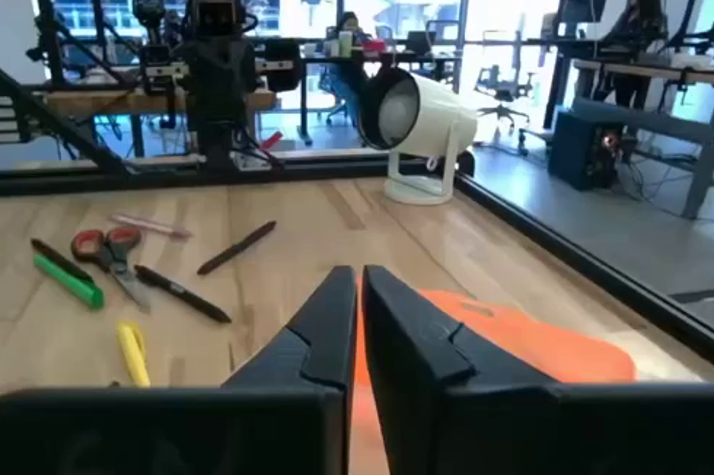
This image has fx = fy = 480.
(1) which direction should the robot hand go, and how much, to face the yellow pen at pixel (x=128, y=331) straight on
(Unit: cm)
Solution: left by 16.1 centimetres; down by 15.9 centimetres
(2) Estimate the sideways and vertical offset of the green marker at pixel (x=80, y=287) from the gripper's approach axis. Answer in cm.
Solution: left by 22.8 centimetres; down by 15.5 centimetres
